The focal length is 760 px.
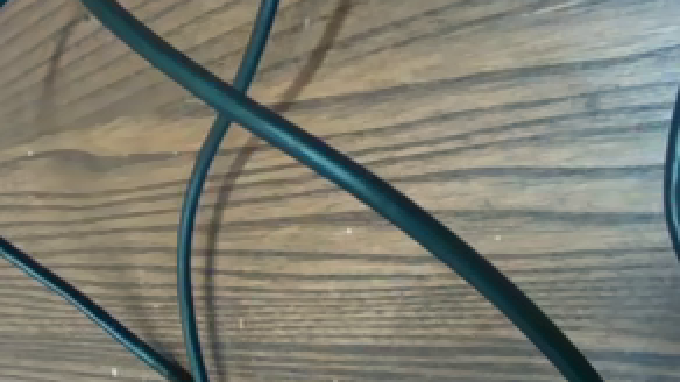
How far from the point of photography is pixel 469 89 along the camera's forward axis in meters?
0.176

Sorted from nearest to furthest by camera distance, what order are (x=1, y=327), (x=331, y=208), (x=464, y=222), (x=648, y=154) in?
(x=648, y=154)
(x=464, y=222)
(x=331, y=208)
(x=1, y=327)

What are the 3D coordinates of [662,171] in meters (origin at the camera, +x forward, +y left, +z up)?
(0.153, -0.064, 0.004)

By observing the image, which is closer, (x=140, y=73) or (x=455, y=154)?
(x=455, y=154)

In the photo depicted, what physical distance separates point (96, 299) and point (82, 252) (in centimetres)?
1.7

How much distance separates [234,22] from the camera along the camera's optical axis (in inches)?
8.54

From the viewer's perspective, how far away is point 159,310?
0.796 feet

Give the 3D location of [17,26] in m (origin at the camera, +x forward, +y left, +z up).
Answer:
(0.281, 0.121, 0.062)

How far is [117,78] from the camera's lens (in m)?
0.248

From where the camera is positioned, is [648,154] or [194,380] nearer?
[648,154]

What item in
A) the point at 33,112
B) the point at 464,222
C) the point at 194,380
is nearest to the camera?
the point at 464,222

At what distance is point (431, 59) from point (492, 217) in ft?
0.132

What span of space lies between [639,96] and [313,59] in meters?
0.084

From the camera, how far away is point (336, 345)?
0.662 ft

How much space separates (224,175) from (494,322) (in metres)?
0.091

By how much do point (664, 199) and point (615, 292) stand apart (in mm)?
22

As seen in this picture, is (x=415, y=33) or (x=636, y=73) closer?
(x=636, y=73)

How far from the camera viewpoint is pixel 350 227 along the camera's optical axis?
7.76 inches

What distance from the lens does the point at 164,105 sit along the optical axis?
0.773ft

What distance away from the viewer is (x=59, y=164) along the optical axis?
10.61 inches

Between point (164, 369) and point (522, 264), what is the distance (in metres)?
0.123

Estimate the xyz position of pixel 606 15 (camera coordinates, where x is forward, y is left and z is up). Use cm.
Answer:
(15.7, -5.5, 3.6)

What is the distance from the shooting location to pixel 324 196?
201 millimetres
